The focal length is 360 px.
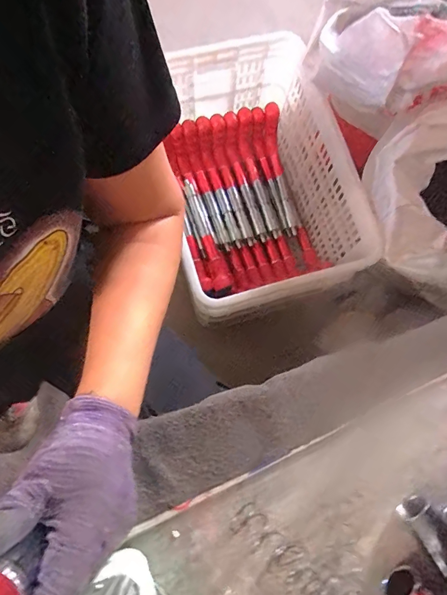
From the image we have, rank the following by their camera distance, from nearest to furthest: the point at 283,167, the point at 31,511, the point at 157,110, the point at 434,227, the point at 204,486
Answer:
the point at 31,511 → the point at 157,110 → the point at 204,486 → the point at 434,227 → the point at 283,167

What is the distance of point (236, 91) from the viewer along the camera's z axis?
88.1cm

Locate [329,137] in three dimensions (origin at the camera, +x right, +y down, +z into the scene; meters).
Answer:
(0.216, -0.326, 0.734)

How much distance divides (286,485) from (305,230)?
0.76 meters

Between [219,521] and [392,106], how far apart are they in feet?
2.07

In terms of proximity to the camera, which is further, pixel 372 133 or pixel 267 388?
pixel 372 133

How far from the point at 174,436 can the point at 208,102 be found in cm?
83.3

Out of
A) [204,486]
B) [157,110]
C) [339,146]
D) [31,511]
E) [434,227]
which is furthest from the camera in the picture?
[339,146]

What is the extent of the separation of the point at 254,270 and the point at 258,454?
0.64 metres

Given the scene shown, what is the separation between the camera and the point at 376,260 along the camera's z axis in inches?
24.44

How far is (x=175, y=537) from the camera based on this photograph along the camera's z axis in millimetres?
277

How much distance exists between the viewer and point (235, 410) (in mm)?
299

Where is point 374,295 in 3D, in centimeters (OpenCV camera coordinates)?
(37.4, -0.5, 89.4)

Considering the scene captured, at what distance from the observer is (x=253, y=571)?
27.5 centimetres

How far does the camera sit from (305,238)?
936 millimetres

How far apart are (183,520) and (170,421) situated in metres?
0.07

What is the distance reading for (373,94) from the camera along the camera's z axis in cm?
56.1

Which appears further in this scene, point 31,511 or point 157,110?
point 157,110

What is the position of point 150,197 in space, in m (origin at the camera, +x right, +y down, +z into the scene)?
(-0.063, -0.087, 0.314)

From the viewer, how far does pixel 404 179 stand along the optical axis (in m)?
0.59

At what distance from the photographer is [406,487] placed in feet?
0.96

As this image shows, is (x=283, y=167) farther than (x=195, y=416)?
Yes

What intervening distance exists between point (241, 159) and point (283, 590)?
91.8 cm
